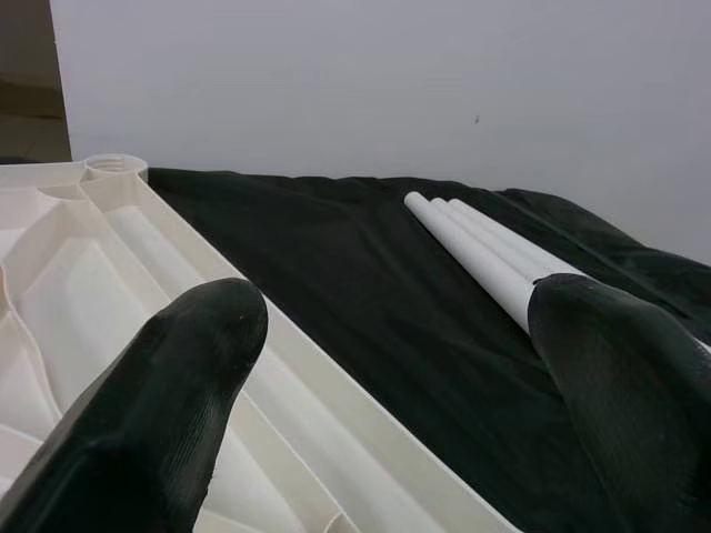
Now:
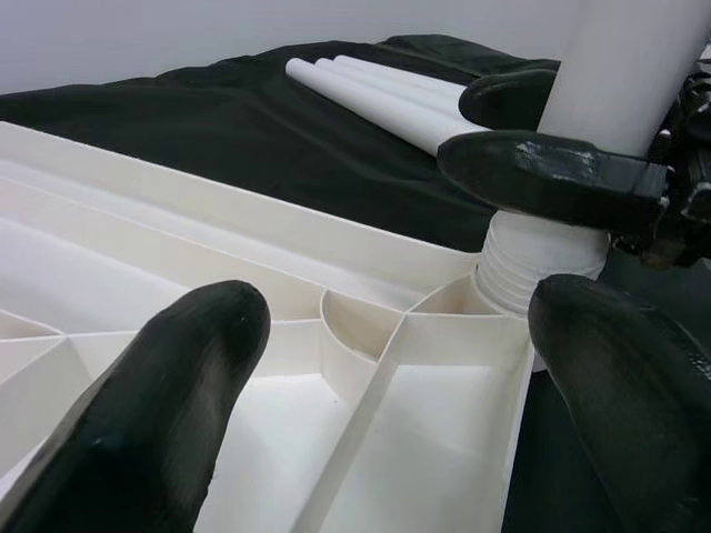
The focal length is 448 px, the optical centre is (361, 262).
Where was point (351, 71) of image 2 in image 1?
[460, 217]
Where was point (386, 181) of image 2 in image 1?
[463, 339]
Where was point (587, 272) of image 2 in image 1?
out of view
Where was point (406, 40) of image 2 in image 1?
[522, 195]
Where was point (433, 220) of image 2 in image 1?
[498, 398]
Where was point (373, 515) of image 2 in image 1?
out of view
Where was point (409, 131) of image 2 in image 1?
[500, 293]
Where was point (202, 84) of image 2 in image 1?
[327, 196]
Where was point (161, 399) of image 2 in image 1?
on the gripper
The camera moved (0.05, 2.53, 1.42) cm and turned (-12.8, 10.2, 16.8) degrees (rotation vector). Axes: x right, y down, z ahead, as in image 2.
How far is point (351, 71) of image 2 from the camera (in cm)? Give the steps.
In image 1: (460, 217)
Lens distortion: small
Corrected for the turn = (460, 217) rotated by (12.8, -10.2, -16.8) degrees = (350, 99)
Disparity in y = 99 − 71 = 28 px
Pixels from centre = 99 − 262 = -163 px
Depth = (focal length × move down − pixels from centre × move ahead) / disparity = (448 × 2.53 − (-163) × 1.42) / 28 = (1133.44 − (-231.46)) / 28 = 1364.9 / 28 = 48.7 cm
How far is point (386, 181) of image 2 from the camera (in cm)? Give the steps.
In image 1: (463, 339)
Lens distortion: small
Corrected for the turn = (463, 339) rotated by (12.8, -10.2, -16.8) degrees = (385, 218)
Disparity in y = 218 − 181 = 37 px
Pixels from centre = 218 − 262 = -44 px
Depth = (focal length × move down − pixels from centre × move ahead) / disparity = (448 × 2.53 − (-44) × 1.42) / 37 = (1133.44 − (-62.48)) / 37 = 1195.92 / 37 = 32.3 cm
